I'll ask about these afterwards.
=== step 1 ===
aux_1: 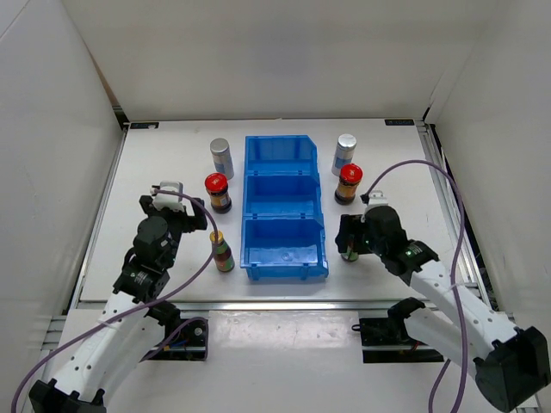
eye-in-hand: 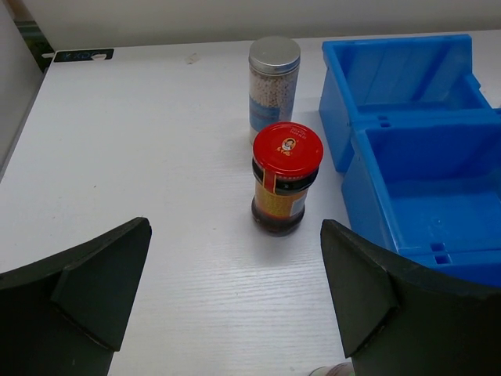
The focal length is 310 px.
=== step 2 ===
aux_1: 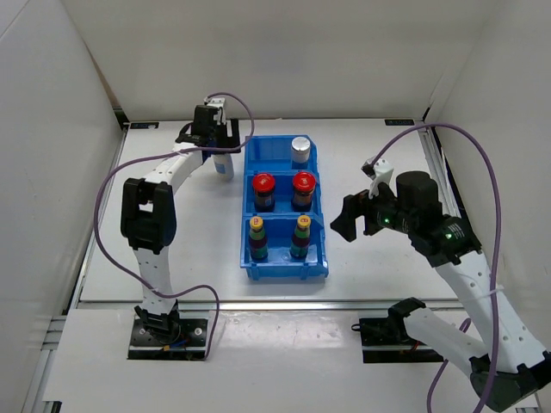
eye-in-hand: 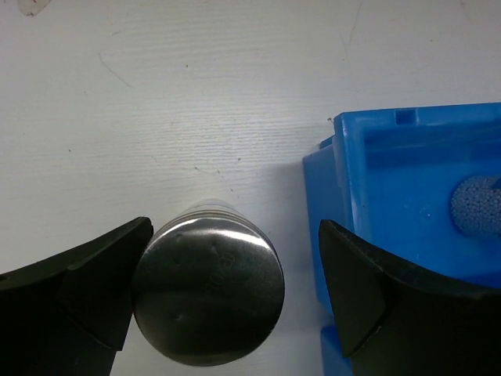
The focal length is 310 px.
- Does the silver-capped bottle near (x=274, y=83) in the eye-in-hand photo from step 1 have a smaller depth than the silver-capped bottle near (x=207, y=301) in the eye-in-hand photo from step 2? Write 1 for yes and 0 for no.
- 0
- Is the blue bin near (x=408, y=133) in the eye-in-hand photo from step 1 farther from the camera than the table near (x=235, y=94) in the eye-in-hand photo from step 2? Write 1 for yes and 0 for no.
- 1
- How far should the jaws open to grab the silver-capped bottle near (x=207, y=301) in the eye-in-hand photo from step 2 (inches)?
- 2.2 in
